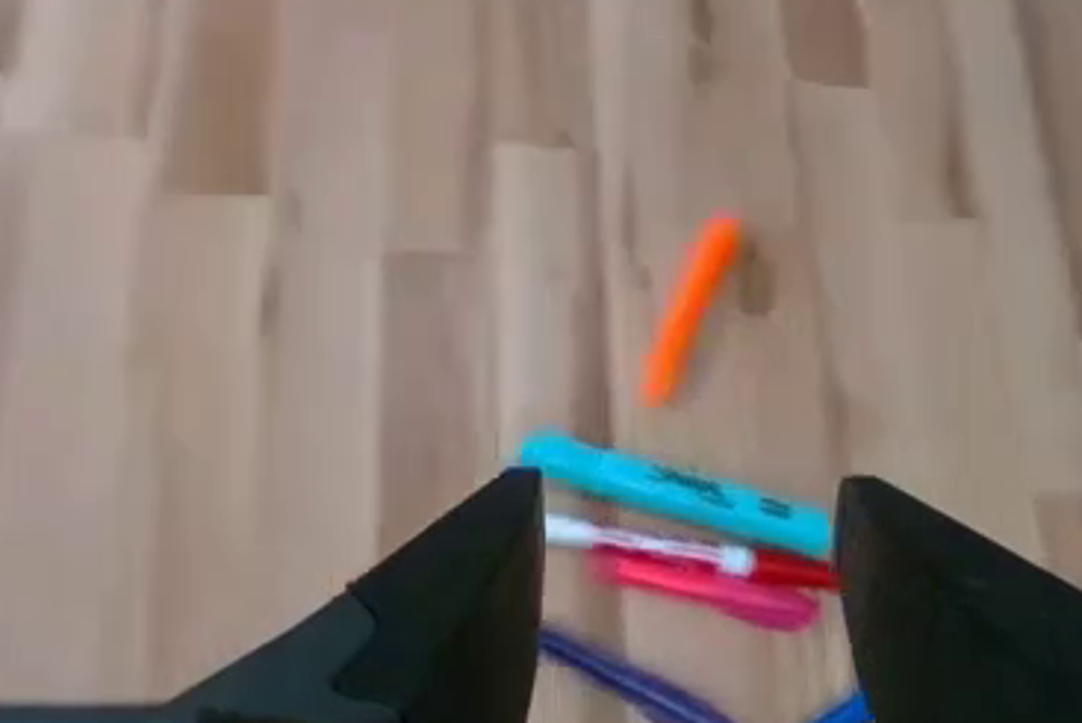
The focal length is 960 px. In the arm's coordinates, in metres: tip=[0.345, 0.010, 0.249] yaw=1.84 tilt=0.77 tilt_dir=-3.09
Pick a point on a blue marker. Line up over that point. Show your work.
Blue marker: at (841, 721)
Going straight down, the gripper lands at: (507, 681)
Gap right in the picture ≈ 0.123 m
Gap up in the picture ≈ -0.013 m
Picture right, in the arm's axes = (cos(yaw), sin(yaw)) = (cos(1.84), sin(1.84)) = (-0.266, 0.964)
Picture up, in the arm's axes = (-sin(yaw), cos(yaw)) = (-0.964, -0.266)
Move = gap right · picture right + gap up · picture up = 0.123 · (-0.266, 0.964) + (-0.013) · (-0.964, -0.266) = (-0.020, 0.122) m
Target = tip + move = (0.345, 0.010) + (-0.020, 0.122) = (0.325, 0.132) m
Distance to move = √((-0.020)² + 0.122²) = 0.124 m
Lined up before moving (within 0.02 m)? 0.124 ≥ 0.02, so no
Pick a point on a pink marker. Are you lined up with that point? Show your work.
Pink marker: at (776, 609)
Going straight down, the gripper lands at: (507, 681)
Gap right in the picture ≈ 0.099 m
Gap up in the picture ≈ 0.027 m
Picture right, in the arm's axes = (cos(yaw), sin(yaw)) = (cos(1.84), sin(1.84)) = (-0.266, 0.964)
Picture up, in the arm's axes = (-sin(yaw), cos(yaw)) = (-0.964, -0.266)
Move = gap right · picture right + gap up · picture up = 0.099 · (-0.266, 0.964) + 0.027 · (-0.964, -0.266) = (-0.052, 0.088) m
Target = tip + move = (0.345, 0.010) + (-0.052, 0.088) = (0.293, 0.098) m
Distance to move = √((-0.052)² + 0.088²) = 0.102 m
Lined up (within 0.02 m)? 0.102 ≥ 0.02, so no
